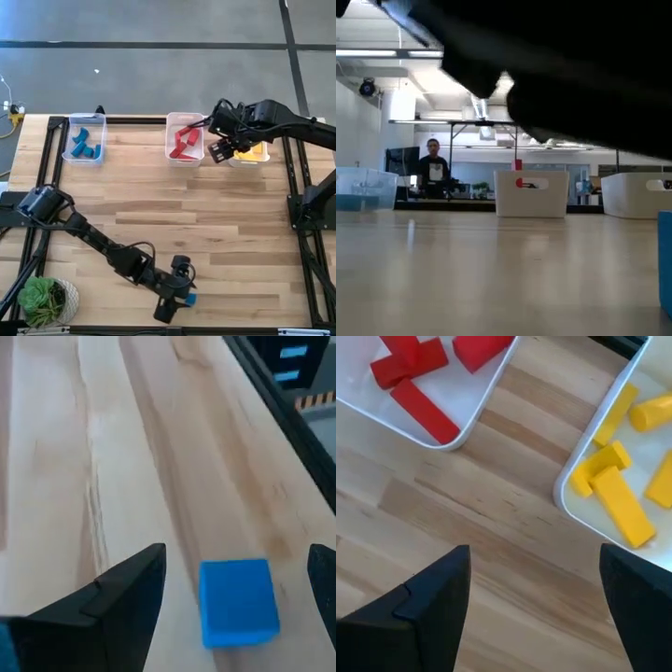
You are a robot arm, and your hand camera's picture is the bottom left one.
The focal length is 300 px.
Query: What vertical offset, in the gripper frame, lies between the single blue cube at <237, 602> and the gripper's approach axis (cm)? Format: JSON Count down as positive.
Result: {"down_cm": 2.1}
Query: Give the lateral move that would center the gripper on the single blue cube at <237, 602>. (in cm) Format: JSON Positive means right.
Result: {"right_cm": -0.1}
